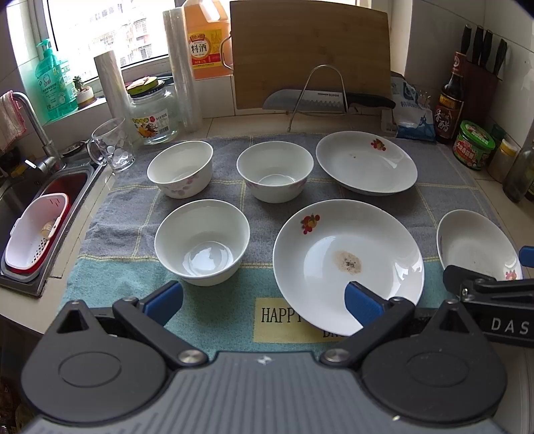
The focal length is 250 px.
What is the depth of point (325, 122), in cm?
53.6
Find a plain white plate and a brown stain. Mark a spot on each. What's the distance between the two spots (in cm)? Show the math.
Plain white plate: at (316, 262), depth ≈ 31.3 cm
Brown stain: at (345, 261), depth ≈ 31.1 cm
Offset across the image ≈ 4.0 cm
Depth offset = 31.3 - 31.1 = 0.2 cm
Distance = √(offset across the image² + depth offset²) = √(4.0² + 0.2²) = 4.0 cm
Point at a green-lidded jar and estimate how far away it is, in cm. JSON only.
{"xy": [473, 147], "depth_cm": 39.2}
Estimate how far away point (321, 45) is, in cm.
41.1
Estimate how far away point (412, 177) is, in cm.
36.9
